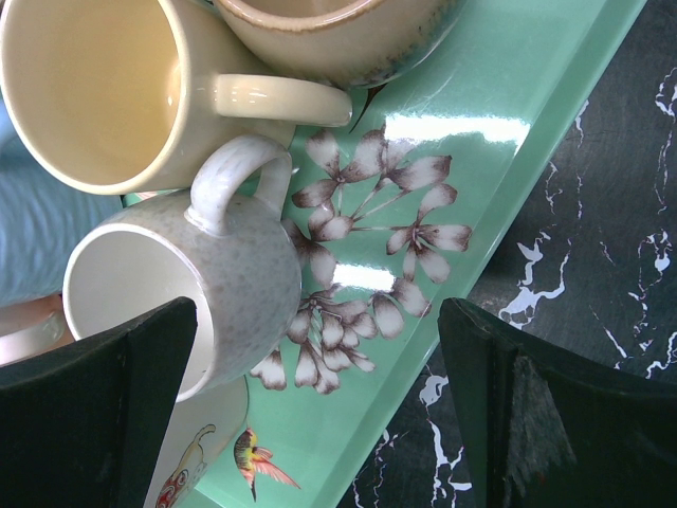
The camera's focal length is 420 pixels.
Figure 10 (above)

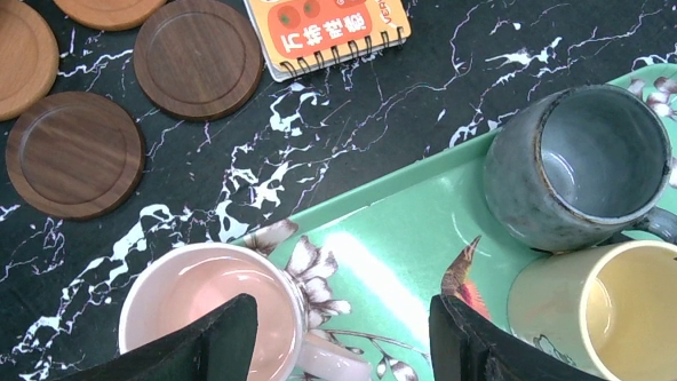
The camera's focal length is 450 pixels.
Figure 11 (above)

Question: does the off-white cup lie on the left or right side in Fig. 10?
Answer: left

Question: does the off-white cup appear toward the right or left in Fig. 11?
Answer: right

